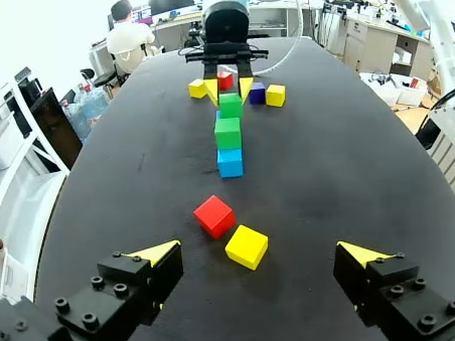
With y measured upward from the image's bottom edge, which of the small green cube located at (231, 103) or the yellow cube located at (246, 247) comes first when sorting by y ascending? the yellow cube
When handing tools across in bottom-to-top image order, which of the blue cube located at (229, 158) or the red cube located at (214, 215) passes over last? the blue cube
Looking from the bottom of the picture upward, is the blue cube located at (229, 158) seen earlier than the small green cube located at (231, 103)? yes
